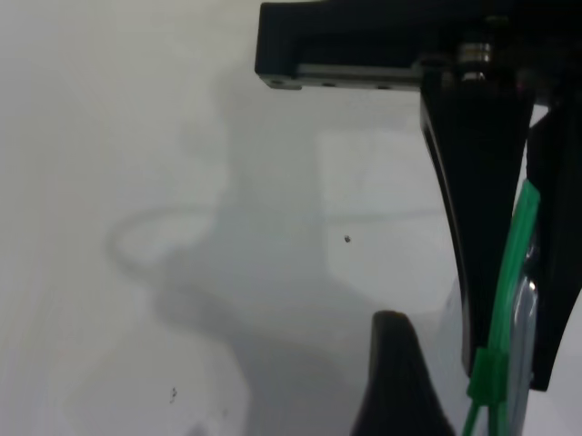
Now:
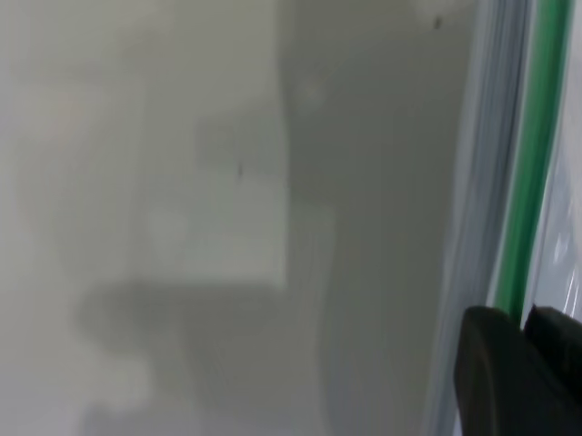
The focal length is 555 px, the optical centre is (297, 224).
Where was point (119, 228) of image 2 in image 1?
out of view
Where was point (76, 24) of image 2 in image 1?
[24, 268]
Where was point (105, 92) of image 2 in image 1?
[47, 328]
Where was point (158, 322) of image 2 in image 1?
out of view
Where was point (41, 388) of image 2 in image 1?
out of view
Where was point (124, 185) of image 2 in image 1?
[58, 419]
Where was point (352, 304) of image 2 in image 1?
out of view
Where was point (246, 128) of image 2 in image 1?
[180, 352]
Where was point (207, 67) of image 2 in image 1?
[144, 298]
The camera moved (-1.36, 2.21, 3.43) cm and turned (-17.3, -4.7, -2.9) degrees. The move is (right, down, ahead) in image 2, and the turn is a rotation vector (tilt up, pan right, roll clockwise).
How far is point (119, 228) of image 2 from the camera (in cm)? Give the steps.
Match in image 1: out of view, so can't triangulate
Depth by eye ≈ 27.1 cm
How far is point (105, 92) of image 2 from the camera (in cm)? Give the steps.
Match in image 1: (47, 328)
Lens distortion: small
Without the rotation = (47, 328) rotated by (17.3, 4.7, 2.9) degrees = (101, 147)
Parallax in y = 147 - 92 = 55 px
Pixels from centre = 147 - 224 = -77 px
Depth = (focal length × move down - pixels from centre × move ahead) / parallax = (555 × 2.21 - (-77) × 3.43) / 55 = (1226.55 - (-264.11)) / 55 = 1490.66 / 55 = 27.1 cm
